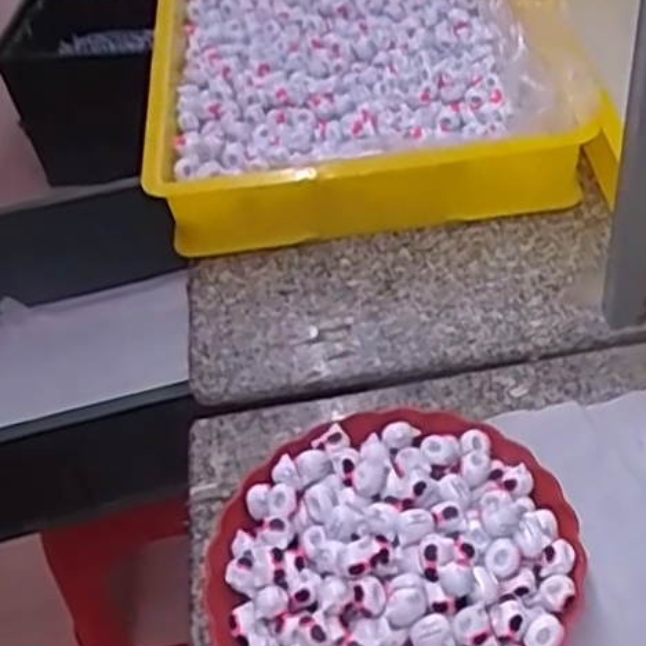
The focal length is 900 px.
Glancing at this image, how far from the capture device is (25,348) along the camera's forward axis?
124.2 centimetres

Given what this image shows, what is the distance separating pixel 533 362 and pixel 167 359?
0.642m

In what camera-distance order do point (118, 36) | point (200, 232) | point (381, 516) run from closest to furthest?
point (381, 516)
point (200, 232)
point (118, 36)

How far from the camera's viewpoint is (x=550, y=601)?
56.0 centimetres

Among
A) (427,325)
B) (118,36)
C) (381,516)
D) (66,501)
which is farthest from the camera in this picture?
(118,36)

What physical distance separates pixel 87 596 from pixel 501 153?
2.457ft

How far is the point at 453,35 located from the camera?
1.009m

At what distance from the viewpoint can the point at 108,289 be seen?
123.5cm

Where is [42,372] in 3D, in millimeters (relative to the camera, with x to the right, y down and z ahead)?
(-370, 66, 1243)

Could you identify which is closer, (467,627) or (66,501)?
(467,627)

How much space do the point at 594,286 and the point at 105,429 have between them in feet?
1.602

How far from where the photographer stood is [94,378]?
125.3 cm

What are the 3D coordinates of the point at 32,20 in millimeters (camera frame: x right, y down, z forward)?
(-815, -855, 2709)

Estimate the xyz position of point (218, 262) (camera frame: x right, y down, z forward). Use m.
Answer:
(-0.099, -0.057, 0.886)

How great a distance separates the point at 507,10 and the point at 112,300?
0.640 m

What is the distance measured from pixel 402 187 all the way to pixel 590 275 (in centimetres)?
18.9

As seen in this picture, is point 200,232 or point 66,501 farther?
point 66,501

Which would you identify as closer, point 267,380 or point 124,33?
point 267,380

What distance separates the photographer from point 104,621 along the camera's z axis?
1.188m

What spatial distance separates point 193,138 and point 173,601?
584 mm

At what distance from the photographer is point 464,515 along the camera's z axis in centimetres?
60.4

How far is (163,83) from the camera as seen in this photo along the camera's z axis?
95.3 cm

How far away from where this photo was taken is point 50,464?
3.062 feet
